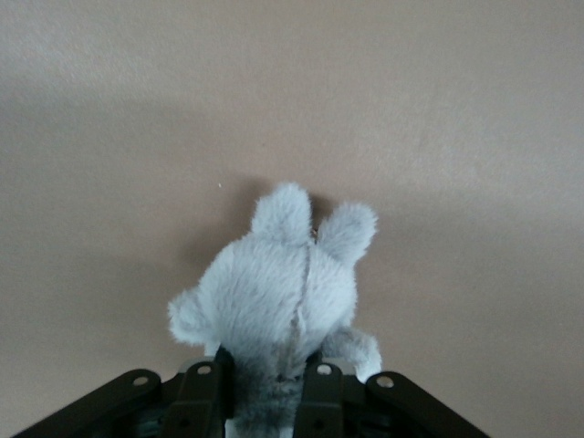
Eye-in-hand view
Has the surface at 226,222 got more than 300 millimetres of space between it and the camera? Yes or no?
no
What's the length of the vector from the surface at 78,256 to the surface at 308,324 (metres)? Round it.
0.12
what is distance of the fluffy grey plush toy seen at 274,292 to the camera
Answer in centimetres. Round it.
13
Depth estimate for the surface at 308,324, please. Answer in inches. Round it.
5
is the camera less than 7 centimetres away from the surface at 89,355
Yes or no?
no
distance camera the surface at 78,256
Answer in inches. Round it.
7
